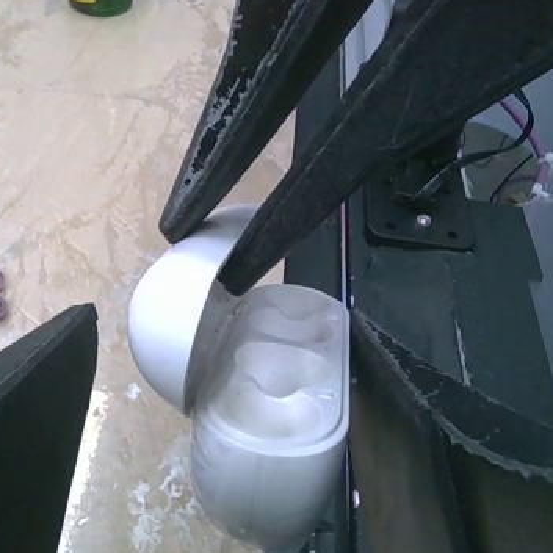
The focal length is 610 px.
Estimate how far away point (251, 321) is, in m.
0.117
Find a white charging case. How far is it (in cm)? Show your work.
Pixel: (256, 364)
Endpoints: (194, 233), (321, 514)
Span in the image = √((321 − 194)² + (514 − 233)²) = 308 px
Actual span ≈ 4.9 cm
Depth = focal length × actual span ÷ span in the image = 610 × 4.9 ÷ 308 = 9.7 cm
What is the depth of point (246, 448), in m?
0.085
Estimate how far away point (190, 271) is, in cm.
9.7
